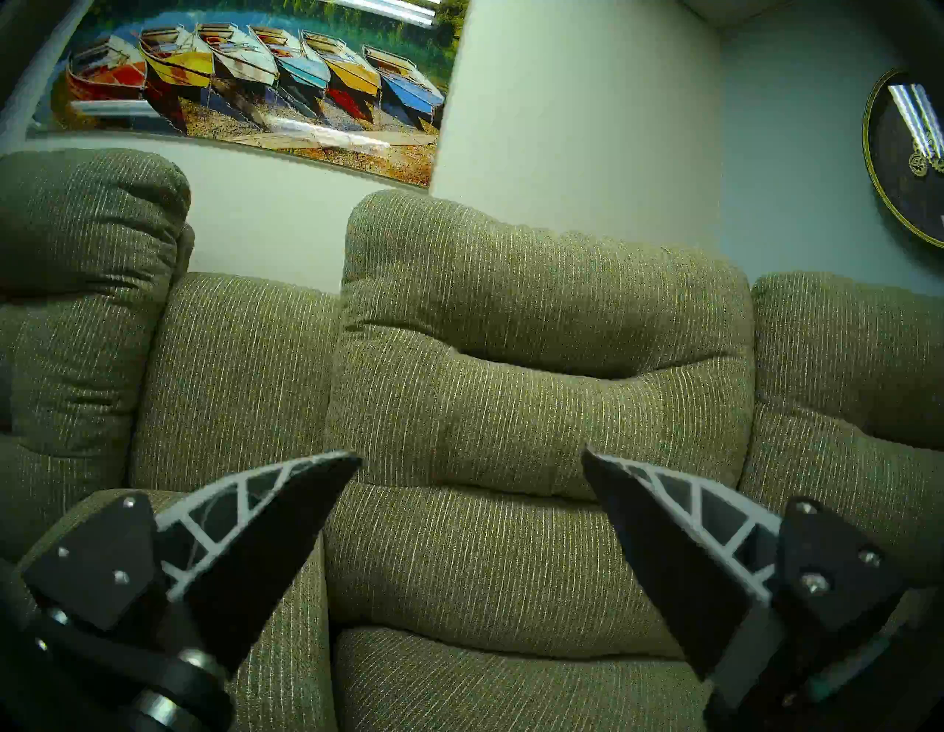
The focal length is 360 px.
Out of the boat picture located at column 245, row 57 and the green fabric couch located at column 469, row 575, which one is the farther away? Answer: The boat picture.
